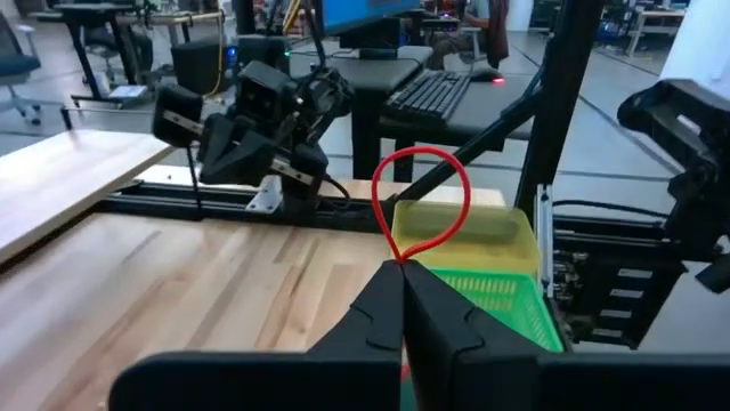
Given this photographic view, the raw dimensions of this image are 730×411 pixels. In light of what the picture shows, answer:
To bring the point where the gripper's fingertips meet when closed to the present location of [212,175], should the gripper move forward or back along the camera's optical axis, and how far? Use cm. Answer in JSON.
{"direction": "forward", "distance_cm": 22.9}

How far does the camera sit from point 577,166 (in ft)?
8.82

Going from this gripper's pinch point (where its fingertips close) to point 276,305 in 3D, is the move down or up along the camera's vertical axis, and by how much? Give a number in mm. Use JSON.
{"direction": "down", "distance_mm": 101}

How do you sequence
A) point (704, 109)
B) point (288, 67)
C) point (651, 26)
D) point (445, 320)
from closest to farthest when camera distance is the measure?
point (445, 320)
point (288, 67)
point (704, 109)
point (651, 26)

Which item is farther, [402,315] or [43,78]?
[43,78]

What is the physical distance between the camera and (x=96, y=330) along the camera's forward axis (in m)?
0.42

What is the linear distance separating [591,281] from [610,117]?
12.463 ft

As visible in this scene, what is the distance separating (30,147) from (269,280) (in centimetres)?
38.7

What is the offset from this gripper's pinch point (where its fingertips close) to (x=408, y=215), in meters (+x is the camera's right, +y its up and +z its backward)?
(0.050, 0.010, -0.441)

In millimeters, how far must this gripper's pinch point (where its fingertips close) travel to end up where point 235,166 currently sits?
291

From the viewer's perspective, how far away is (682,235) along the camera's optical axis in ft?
1.74

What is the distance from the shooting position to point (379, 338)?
0.204ft

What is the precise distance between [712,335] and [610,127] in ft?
8.19

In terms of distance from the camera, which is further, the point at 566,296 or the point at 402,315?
the point at 566,296

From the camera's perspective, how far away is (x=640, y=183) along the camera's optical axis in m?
2.50

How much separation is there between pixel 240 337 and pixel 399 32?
38.51 inches

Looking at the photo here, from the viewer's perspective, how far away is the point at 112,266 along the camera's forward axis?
52.1 cm

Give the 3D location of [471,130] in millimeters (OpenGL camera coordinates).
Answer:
(234, 177, -836)

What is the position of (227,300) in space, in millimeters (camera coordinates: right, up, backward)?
(-178, -116, -465)

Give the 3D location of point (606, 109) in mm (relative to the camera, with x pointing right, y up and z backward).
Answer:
(2403, 1008, -3697)

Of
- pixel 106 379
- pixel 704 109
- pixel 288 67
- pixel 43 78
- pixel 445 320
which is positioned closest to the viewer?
pixel 445 320

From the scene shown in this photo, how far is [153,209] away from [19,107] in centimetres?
395.3

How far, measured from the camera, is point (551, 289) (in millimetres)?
467

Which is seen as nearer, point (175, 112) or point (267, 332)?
point (175, 112)

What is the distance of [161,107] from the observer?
37.7 centimetres

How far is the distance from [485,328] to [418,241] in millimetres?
483

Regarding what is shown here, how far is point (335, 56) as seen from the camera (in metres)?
1.14
